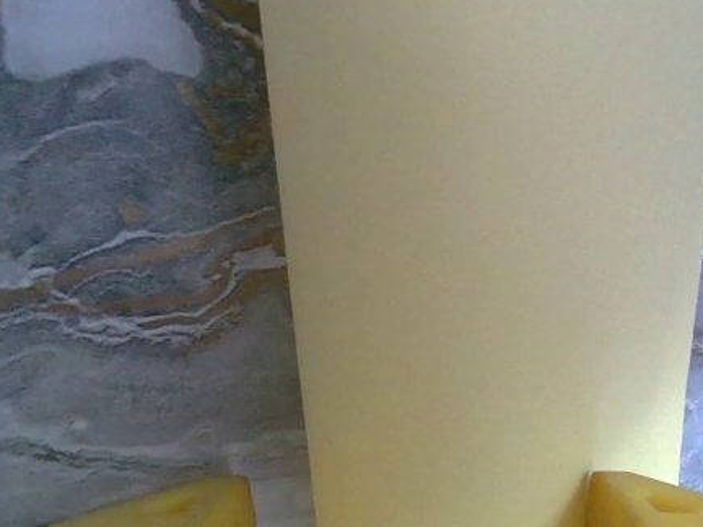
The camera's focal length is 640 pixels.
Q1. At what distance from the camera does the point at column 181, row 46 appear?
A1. 8.2cm

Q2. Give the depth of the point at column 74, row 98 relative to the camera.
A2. 7.8cm

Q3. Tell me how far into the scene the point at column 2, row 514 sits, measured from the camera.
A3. 8.4cm

